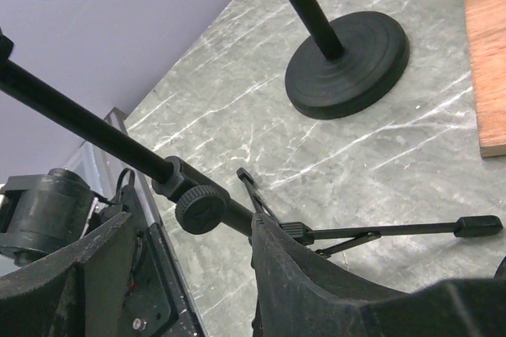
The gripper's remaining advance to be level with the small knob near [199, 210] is 0.6cm.
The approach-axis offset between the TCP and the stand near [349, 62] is 18.6cm.
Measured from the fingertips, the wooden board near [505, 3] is 27.4cm away.
